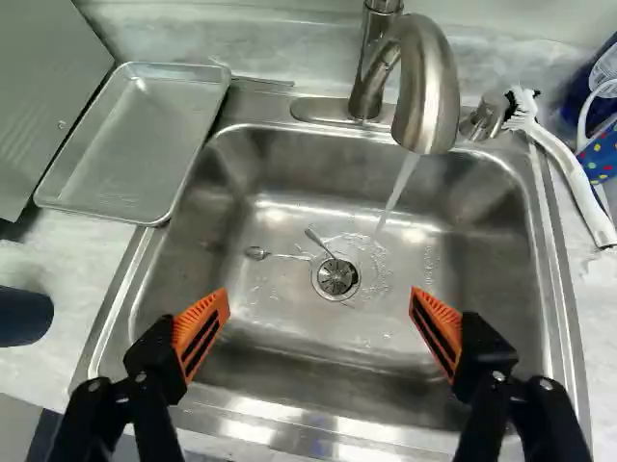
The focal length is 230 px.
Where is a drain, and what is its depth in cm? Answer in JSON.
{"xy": [337, 276], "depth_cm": 53.4}
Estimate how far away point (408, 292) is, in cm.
51.0
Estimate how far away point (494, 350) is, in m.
0.109
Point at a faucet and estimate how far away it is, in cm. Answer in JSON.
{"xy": [425, 122], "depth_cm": 16.9}
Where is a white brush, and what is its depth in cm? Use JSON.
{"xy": [541, 132], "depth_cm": 35.8}
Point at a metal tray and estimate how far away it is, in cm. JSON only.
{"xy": [122, 166], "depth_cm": 37.7}
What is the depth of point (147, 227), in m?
0.344
